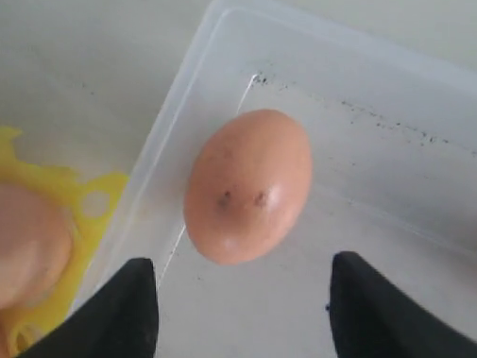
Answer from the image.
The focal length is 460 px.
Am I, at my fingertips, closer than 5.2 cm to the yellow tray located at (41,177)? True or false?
False
